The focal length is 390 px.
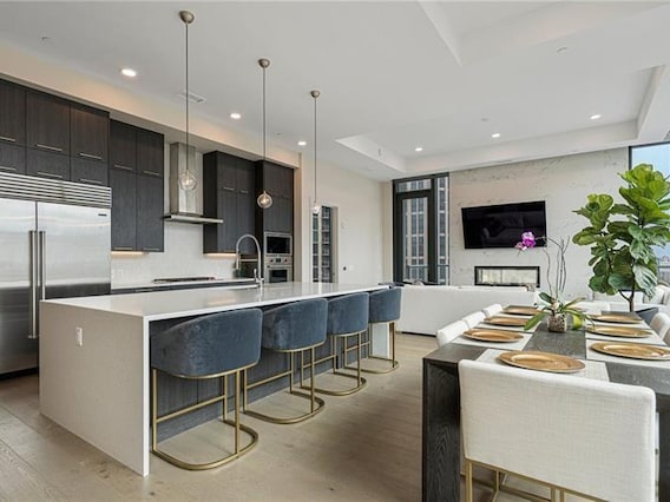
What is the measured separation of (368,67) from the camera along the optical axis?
391 cm

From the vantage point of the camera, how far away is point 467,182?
8.49 meters

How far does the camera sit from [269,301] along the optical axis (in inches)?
115

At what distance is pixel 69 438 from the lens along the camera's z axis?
2.56 meters

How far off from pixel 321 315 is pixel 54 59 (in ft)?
11.7

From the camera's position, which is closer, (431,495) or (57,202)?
(431,495)

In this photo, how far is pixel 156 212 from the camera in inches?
206

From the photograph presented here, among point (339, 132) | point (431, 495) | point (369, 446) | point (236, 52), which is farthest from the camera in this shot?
point (339, 132)

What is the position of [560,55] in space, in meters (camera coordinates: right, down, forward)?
(2.14, -1.85, 3.63)

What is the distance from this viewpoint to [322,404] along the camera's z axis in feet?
10.4

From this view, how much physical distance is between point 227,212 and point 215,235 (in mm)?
405

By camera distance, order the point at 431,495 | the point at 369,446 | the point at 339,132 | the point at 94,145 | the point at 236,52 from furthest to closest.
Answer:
the point at 339,132 > the point at 94,145 > the point at 236,52 > the point at 369,446 > the point at 431,495

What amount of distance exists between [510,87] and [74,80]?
4.65m

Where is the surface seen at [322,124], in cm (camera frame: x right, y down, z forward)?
(-18, -183, 556)

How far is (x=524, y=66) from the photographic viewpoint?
12.6ft

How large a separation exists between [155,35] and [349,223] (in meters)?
5.52

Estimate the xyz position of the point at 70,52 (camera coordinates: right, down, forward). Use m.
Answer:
(-2.45, -1.84, 3.60)

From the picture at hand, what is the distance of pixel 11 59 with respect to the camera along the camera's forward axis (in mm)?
3577

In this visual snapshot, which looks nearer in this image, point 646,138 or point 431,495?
point 431,495

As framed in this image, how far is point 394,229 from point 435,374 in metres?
7.96

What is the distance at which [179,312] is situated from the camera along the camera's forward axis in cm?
230

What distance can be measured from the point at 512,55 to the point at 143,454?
14.1 feet
